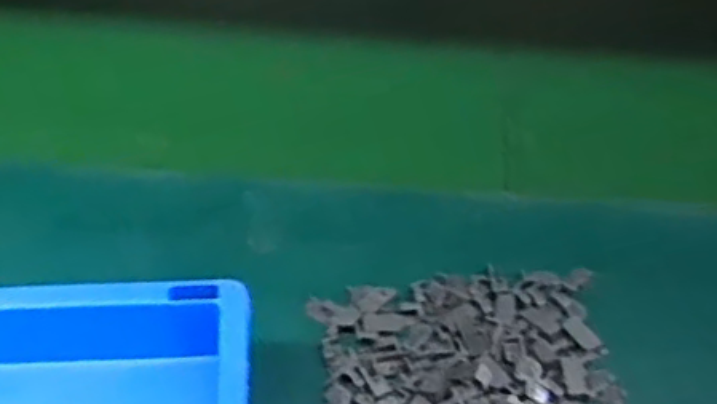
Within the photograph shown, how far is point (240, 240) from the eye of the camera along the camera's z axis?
0.541m

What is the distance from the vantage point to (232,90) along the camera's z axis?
61.3cm

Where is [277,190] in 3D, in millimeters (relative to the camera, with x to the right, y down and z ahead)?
(-48, -6, 572)

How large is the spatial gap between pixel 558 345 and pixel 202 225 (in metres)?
0.211

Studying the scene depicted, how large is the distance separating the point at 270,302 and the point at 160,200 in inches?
3.70

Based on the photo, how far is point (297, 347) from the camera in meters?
0.502

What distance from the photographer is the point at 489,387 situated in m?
0.474

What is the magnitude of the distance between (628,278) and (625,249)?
0.055 feet

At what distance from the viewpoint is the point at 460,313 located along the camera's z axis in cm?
50.3

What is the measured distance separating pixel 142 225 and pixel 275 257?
0.252 feet

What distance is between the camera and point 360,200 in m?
0.579

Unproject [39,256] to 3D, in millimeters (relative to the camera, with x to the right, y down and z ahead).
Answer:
(-177, 31, 534)

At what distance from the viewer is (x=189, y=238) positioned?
537 mm

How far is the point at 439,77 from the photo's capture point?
0.758 meters

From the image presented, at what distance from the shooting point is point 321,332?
50.4cm

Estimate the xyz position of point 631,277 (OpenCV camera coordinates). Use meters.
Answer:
(0.157, 0.043, 0.531)
